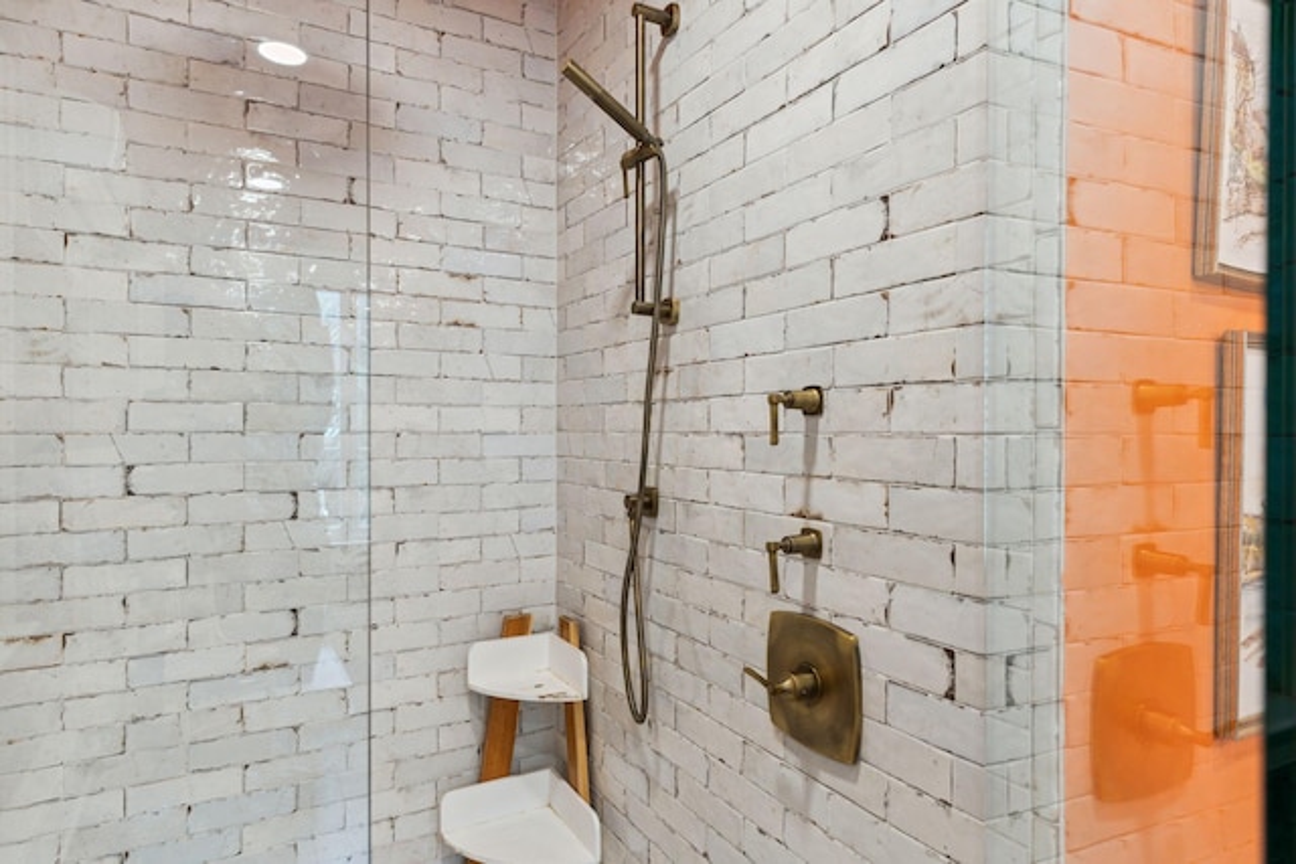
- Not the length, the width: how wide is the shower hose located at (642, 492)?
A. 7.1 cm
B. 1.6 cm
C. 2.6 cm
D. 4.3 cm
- B
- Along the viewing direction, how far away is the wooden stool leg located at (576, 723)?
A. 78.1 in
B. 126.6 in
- A
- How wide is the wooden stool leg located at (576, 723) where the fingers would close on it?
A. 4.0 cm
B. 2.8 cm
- A
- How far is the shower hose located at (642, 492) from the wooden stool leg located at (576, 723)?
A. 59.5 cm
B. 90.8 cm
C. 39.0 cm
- A
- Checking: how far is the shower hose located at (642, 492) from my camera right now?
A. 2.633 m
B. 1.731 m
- B
